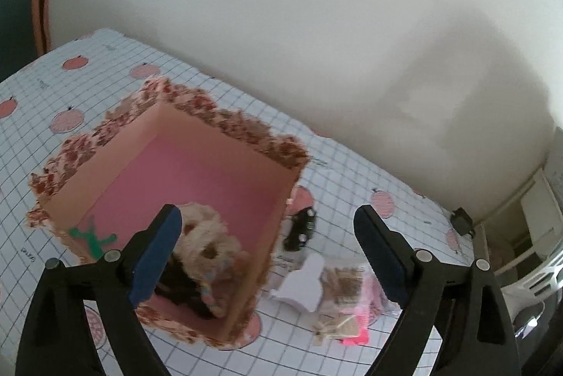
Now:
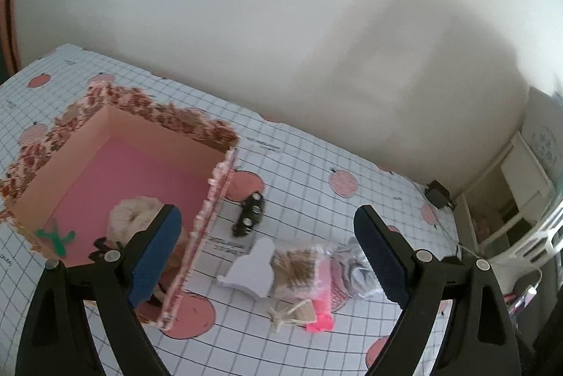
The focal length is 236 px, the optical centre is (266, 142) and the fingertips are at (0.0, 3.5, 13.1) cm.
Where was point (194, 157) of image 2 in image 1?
[255, 169]
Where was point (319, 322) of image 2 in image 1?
[359, 337]
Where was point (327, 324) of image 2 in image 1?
[364, 338]
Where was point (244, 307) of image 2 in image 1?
[290, 320]
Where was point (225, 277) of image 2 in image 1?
[277, 291]
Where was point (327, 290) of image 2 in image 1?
[367, 307]
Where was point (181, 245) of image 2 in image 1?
[242, 259]
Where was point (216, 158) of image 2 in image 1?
[282, 174]
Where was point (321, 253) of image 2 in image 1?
[366, 271]
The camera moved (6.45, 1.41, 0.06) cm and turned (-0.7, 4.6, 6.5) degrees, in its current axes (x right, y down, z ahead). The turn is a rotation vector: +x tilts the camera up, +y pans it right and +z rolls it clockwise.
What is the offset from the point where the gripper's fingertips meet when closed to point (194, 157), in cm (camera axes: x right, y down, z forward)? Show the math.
In image 1: (255, 169)
Lens distortion: small
Corrected for the turn = (255, 169) rotated by (0.7, -4.6, -6.5) degrees = (239, 168)
Disparity in x = 239 - 194 = 45 px
Pixels from centre = 239 - 266 = -27 px
Depth = (focal length * move right - pixels from centre * move ahead) / disparity = (236 * 6.45 - (-27) * 0.06) / 45 = (1522.2 - (-1.62)) / 45 = 1523.82 / 45 = 33.9 cm
Right of the camera: about -10.7 cm
Down from the camera: about 2.2 cm
From the fingertips = (right, down, depth) - fingertips = (-10.7, 2.2, 33.9) - (0.0, 3.5, 13.1) = (-10.7, -1.3, 20.8) cm
Between the fingers? no
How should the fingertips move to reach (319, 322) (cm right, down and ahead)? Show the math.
In image 1: (359, 337)
Lens distortion: too large to triangulate
Depth by eye: about 22.7 cm
Right of the camera: about 6.6 cm
Down from the camera: about 22.7 cm
From the fingertips = (right, down, depth) - fingertips = (6.6, 22.7, 22.7) - (0.0, 3.5, 13.1) = (6.6, 19.2, 9.6) cm
Between the fingers? no
